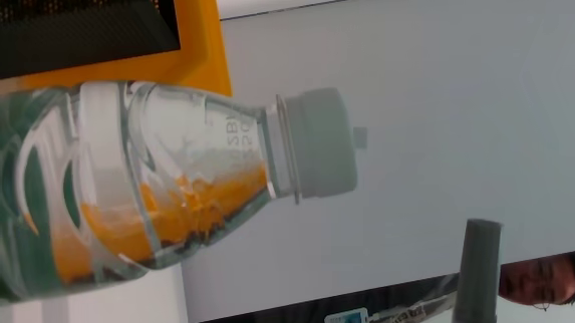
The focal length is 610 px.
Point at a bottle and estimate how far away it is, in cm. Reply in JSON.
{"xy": [125, 177], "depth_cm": 15.1}
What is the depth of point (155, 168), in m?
0.154
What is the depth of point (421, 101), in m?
0.867
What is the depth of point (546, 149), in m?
0.859
